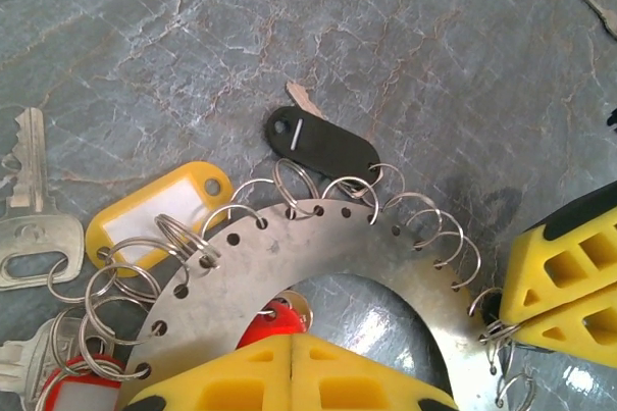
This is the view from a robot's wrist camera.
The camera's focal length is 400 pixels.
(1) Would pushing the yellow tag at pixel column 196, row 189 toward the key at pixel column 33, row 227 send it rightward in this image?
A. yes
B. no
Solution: B
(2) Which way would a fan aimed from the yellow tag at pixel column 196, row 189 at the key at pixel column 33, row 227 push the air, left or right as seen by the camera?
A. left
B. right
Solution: A
